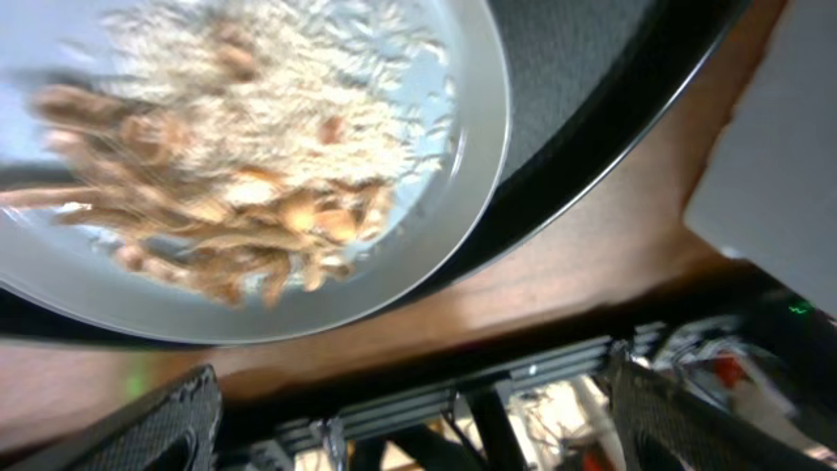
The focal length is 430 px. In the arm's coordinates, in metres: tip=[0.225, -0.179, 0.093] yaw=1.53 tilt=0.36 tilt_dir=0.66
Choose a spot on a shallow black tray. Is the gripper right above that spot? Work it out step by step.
Shallow black tray: at (606, 54)
Where the gripper would land: (357, 163)
Gap right in the picture ≈ 0.102 m
Gap up in the picture ≈ 0.031 m
Picture right, in the arm's axes = (cos(yaw), sin(yaw)) = (cos(1.53), sin(1.53)) = (0.041, 0.999)
Picture up, in the arm's axes = (-sin(yaw), cos(yaw)) = (-0.999, 0.041)
Move = gap right × picture right + gap up × picture up = 0.102 × (0.041, 0.999) + 0.031 × (-0.999, 0.041) = (-0.027, 0.103) m
New position = tip + move = (0.225, -0.179) + (-0.027, 0.103) = (0.198, -0.076) m
Distance to move = √((-0.027)² + 0.103²) = 0.106 m
Lined up (within 0.02 m)? 0.106 ≥ 0.02, so no
